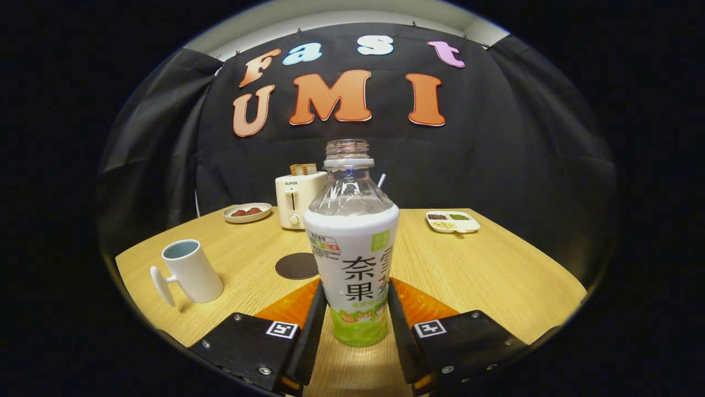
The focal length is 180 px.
Question: What depth would a depth sensor at the camera report for the wooden table at column 484, row 270? Report lengths in mm.
Answer: 244

Question: What depth would a depth sensor at the camera report for the white toaster at column 296, row 199? Report lengths in mm.
Answer: 413

Question: What depth would a depth sensor at the camera report for the point at column 411, row 241? Report lengths in mm.
Answer: 377

Question: What depth would a depth sensor at the camera report for the dark round coaster at column 296, row 266? Report lengths in mm.
Answer: 286

Question: What depth would a depth sensor at the camera report for the point at column 353, row 94? Report lengths in mm.
Answer: 547

Question: What depth would a depth sensor at the camera report for the point at column 443, row 285? Report lengths in mm.
Answer: 227

Question: Is it the point at column 302, row 293 or the point at column 358, row 78 that's closer to the camera?
Answer: point at column 302, row 293

Question: Work out how far the point at column 467, row 203 is from the camera's viewpoint. Report lengths in mm.
Answer: 618

